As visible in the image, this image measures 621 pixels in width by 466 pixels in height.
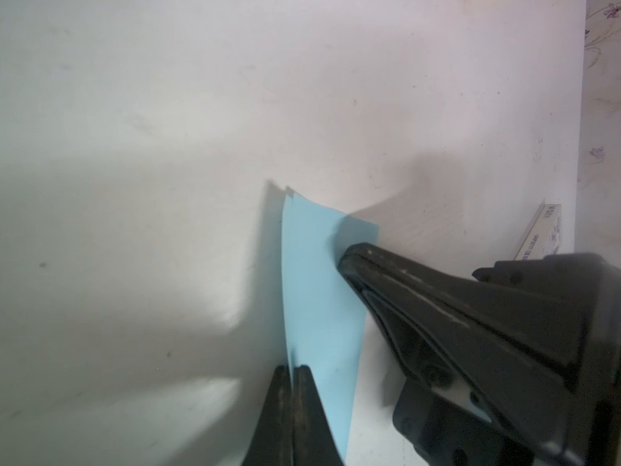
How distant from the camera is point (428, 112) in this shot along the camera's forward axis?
147mm

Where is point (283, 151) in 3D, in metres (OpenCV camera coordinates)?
(-0.010, -0.026, 0.088)

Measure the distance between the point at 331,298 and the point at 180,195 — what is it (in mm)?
72

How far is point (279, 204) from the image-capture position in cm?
9.0

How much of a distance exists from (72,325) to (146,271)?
18mm

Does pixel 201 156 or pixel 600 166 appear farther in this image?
pixel 600 166

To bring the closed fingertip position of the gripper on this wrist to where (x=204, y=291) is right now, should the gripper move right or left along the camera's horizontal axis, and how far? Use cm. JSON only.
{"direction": "left", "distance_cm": 2.6}

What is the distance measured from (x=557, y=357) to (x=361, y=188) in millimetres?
84

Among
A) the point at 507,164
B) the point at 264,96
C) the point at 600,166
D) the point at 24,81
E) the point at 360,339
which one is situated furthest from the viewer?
the point at 600,166

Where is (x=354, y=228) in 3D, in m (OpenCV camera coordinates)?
(0.019, -0.002, 0.116)

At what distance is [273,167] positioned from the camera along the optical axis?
0.086 meters

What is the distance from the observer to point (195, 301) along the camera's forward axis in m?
0.076

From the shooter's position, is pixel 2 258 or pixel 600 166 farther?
pixel 600 166

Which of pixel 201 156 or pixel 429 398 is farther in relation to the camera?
pixel 429 398

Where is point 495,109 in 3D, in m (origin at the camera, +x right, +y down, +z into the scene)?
(0.144, -0.091, 0.213)

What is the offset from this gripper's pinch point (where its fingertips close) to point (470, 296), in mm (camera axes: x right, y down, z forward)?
(66, -27, 7)

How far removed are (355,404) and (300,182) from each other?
105 mm

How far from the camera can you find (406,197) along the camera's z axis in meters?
0.139

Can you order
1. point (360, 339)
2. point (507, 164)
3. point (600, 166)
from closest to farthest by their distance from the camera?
point (360, 339) < point (507, 164) < point (600, 166)

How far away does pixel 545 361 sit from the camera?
9.1cm

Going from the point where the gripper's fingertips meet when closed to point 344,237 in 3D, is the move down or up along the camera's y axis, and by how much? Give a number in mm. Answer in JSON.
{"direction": "up", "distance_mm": 47}

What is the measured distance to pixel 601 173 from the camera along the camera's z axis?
550 mm

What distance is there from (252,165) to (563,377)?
0.115 m

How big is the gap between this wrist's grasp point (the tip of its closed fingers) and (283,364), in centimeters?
0.7

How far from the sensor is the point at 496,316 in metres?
0.099

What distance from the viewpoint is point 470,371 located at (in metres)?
0.093

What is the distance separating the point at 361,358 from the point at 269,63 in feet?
0.407
